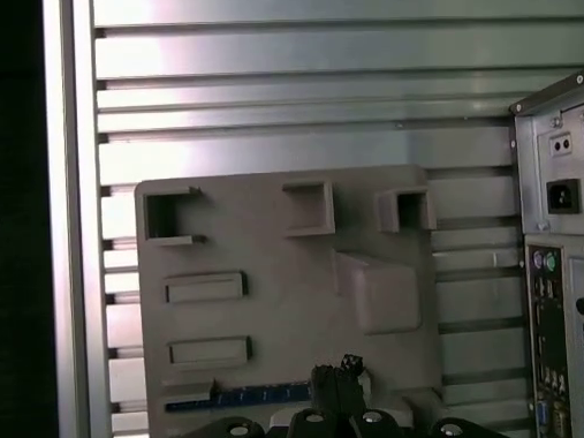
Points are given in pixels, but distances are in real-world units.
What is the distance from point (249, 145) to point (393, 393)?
21.3cm

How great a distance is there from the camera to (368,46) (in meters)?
0.347

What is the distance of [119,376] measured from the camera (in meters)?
0.339

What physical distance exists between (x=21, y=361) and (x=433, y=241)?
1103 mm

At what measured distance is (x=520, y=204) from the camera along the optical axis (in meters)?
0.350

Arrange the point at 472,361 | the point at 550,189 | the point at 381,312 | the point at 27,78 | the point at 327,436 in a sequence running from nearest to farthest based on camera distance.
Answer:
the point at 327,436, the point at 381,312, the point at 550,189, the point at 472,361, the point at 27,78

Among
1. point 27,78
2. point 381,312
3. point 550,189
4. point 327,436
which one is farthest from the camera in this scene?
point 27,78

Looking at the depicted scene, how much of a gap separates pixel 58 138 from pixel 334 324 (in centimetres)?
24.5

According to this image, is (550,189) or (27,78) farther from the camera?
(27,78)

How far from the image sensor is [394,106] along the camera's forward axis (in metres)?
0.347

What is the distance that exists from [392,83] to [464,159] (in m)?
0.082

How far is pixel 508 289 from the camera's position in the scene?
351mm

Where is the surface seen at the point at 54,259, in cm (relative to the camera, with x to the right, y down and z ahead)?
(-17.3, 3.0, 33.8)

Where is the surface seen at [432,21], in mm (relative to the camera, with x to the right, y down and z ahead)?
(110, -155, 350)

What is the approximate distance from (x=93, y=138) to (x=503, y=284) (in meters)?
0.330

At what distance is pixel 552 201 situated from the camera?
0.324 meters

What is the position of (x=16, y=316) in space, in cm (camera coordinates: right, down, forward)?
(-65.1, 23.0, 109.6)

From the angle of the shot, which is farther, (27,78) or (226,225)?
(27,78)

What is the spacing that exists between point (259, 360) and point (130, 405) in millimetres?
101

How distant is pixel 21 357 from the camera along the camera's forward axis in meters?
1.095

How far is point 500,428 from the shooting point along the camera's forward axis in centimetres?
35.1

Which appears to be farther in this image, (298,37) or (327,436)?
(298,37)

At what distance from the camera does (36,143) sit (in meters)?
1.102
